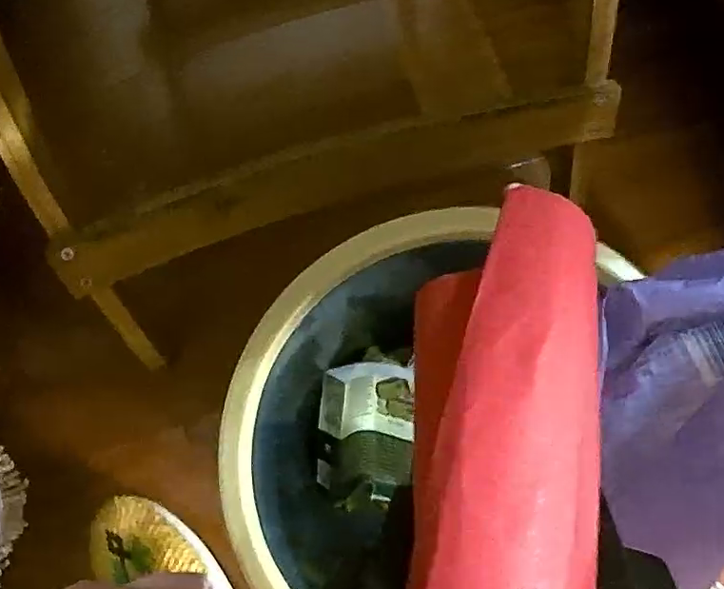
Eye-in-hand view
the rolled red wrapper z distance from camera	3.0 in
less depth (the spot at pixel (35, 553) vs the small carton)	the small carton
camera range to the spot at pixel (466, 523)	2.8 in
depth reading for the spot at pixel (493, 550)	2.8 in
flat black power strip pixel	flat black power strip not visible
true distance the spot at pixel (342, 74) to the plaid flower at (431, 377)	not in this picture
